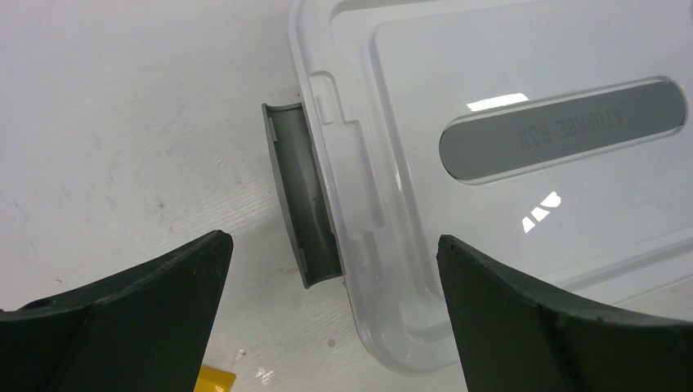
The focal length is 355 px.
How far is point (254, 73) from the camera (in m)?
0.319
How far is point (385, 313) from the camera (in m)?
0.175
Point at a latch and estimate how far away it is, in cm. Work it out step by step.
Location: (303, 197)
Opposite edges: (279, 106), (322, 281)
Apparent size = sqrt((322 - 279)^2 + (281 - 106)^2) = 180 px
Actual size: about 9.8 cm
Distance from the camera = focal length * actual size / apparent size = 355 * 9.8 / 180 = 19.3 cm
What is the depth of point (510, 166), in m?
0.191
